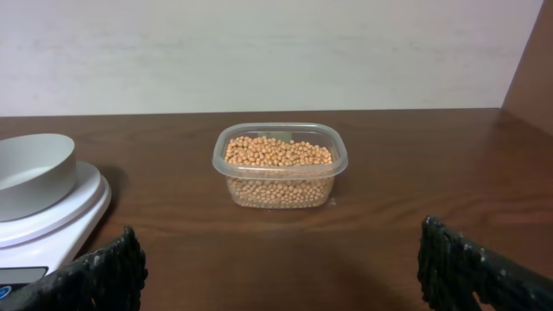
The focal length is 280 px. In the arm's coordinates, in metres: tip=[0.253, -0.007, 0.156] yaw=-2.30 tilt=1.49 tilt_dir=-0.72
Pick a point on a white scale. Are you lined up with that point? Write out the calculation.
White scale: at (60, 216)
Going straight down, the gripper lands: below the picture
Gap right in the picture ~ -0.226 m
Gap up in the picture ~ 0.155 m
Picture right, in the arm's axes = (cos(yaw), sin(yaw)) = (cos(-2.30), sin(-2.30)) = (-0.666, -0.746)
Picture up, in the arm's axes = (-sin(yaw), cos(yaw)) = (0.746, -0.666)
Move = gap right * picture right + gap up * picture up = -0.226 * (-0.666, -0.746) + 0.155 * (0.746, -0.666) = (0.266, 0.065) m
Goal = tip + move = (0.253, -0.007) + (0.266, 0.065) = (0.519, 0.058) m
Distance to move = sqrt(0.266**2 + 0.065**2) = 0.274 m
Lined up (within 0.02 m)? 0.274 >= 0.02, so no
